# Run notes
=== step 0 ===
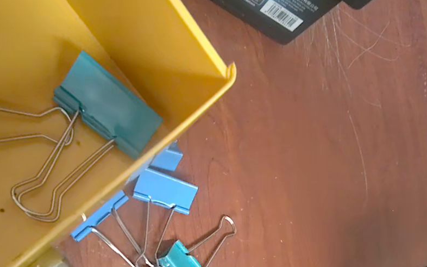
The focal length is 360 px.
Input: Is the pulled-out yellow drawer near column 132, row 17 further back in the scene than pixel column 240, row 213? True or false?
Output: False
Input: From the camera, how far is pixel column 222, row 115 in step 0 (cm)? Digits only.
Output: 38
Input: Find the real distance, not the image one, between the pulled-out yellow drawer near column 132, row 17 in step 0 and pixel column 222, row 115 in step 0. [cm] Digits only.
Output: 19
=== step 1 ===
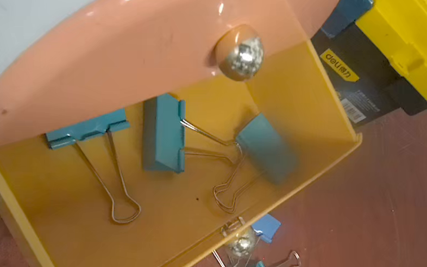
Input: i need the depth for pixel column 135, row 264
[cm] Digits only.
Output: 23
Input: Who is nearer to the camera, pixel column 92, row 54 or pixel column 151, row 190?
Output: pixel column 92, row 54
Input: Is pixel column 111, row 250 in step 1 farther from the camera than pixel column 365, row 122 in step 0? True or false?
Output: False
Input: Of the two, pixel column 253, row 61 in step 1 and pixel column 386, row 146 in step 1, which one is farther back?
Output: pixel column 386, row 146 in step 1
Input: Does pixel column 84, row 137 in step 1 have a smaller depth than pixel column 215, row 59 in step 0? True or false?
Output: False
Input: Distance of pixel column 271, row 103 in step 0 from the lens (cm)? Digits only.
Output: 42
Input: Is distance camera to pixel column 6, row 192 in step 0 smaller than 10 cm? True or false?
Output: False
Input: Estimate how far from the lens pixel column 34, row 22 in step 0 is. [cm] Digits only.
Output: 22
